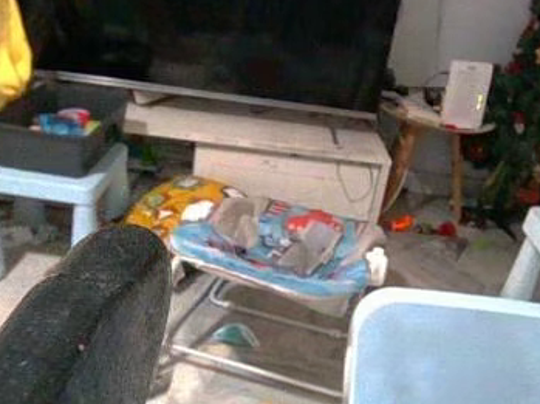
Is the spot at (x=214, y=293) nearer to the camera than the spot at (x=73, y=333), or the other way round? Answer: the spot at (x=73, y=333)
Which of the spot at (x=0, y=16) or the spot at (x=522, y=328) is the shorter distance from the camera? Answer: the spot at (x=522, y=328)
Give me the depth of the spot at (x=110, y=167). [cm] Answer: about 153 centimeters
Need depth of the spot at (x=152, y=308) from the camera. [cm] Answer: about 9 centimeters
In this picture, how far from the camera is the spot at (x=92, y=166)? [cm] Answer: about 149 centimeters
I'm wondering how far the spot at (x=110, y=167) is from the spot at (x=152, y=308). [cm] Answer: about 148 centimeters
